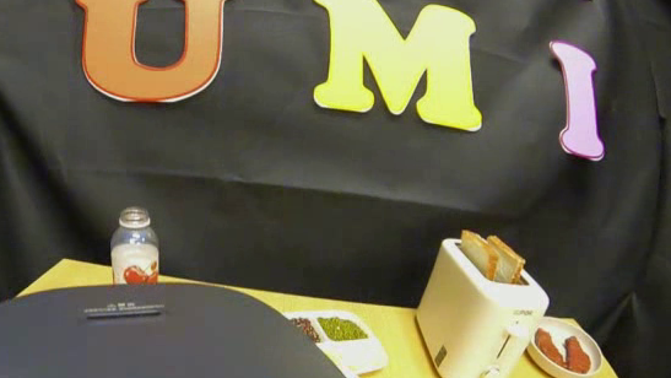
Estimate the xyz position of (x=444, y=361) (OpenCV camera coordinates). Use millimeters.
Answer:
(162, 232, 452)

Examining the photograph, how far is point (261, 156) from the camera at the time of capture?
0.669m

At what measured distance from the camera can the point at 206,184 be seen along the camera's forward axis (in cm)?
65.8

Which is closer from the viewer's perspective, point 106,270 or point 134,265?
point 134,265

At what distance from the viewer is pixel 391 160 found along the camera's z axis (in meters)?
0.714

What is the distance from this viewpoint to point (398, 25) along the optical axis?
2.213 feet

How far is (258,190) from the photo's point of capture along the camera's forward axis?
26.69 inches

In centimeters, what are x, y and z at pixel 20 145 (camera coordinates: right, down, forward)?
(-59.3, -12.2, 57.6)

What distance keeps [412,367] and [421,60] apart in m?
0.567

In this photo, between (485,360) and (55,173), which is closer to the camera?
(485,360)

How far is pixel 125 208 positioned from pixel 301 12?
523mm

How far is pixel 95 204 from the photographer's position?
622 mm

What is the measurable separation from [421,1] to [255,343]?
2.405 ft

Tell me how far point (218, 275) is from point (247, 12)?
0.553m

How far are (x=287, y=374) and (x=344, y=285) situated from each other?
0.584 meters

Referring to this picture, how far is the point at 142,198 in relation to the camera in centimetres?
64.0

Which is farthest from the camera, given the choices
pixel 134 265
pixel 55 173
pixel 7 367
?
pixel 55 173

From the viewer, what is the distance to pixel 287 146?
2.213 ft

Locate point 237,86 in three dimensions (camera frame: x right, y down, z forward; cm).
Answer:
(-15.5, -20.1, 64.0)

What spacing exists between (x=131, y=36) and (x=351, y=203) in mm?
518

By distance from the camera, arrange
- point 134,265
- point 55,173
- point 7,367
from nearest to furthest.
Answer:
1. point 7,367
2. point 134,265
3. point 55,173

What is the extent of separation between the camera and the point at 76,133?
59.2 cm

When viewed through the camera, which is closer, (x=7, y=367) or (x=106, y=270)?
(x=7, y=367)
